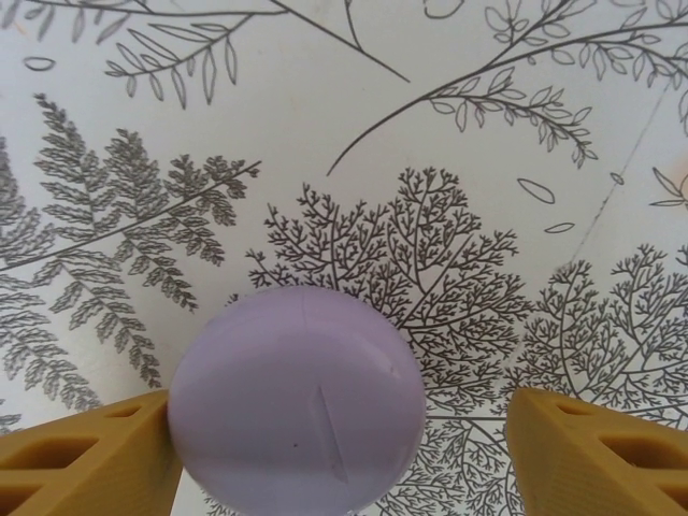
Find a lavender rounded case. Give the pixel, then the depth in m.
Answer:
(296, 398), 0.077 m

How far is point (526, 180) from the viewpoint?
0.275 ft

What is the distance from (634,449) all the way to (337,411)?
0.170 ft

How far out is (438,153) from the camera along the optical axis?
0.082m

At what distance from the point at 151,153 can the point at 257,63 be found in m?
0.026

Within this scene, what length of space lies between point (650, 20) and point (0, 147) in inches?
4.78

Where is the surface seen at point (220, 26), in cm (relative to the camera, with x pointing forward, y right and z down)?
(7.4, -2.2, -4.0)

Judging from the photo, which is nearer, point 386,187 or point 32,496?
point 32,496

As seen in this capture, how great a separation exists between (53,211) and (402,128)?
0.228 feet

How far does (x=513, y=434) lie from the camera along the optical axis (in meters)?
0.091

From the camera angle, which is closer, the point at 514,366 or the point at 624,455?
the point at 624,455

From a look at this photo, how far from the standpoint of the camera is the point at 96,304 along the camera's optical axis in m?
0.088

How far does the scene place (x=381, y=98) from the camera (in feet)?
0.256

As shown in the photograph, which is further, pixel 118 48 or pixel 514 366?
pixel 514 366

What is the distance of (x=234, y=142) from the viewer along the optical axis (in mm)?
79

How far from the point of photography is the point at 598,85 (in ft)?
0.259

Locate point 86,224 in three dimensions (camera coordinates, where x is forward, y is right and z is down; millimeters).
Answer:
(83, -51, -7)

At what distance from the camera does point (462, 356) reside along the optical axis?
0.312 feet
